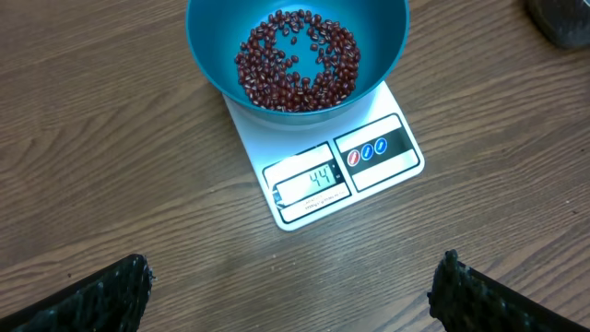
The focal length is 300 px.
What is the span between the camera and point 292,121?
227 millimetres

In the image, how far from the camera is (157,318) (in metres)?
0.268

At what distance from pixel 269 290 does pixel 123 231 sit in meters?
0.152

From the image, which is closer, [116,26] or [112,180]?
[112,180]

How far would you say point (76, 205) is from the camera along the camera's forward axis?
294 millimetres

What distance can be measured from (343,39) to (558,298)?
0.306m

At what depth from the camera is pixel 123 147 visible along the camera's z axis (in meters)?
0.308

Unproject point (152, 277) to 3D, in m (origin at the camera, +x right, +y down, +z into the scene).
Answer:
(-0.133, 0.102, 0.276)

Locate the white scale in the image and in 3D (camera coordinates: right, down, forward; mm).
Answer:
(341,166), at (42, 0, 280)

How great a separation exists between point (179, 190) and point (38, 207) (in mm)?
141

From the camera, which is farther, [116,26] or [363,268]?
[116,26]

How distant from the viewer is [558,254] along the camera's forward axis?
27.6cm

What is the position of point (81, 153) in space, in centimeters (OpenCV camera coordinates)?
(-22.2, -1.4, 30.7)

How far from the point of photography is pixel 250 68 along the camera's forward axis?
0.911 feet

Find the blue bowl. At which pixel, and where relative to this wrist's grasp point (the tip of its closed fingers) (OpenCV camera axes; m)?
(297, 51), offset (0.002, -0.143, 0.189)

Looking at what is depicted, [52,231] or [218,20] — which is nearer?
[218,20]

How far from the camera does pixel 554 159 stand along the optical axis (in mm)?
297

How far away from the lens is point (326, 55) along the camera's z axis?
281mm

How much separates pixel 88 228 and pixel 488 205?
1.270ft
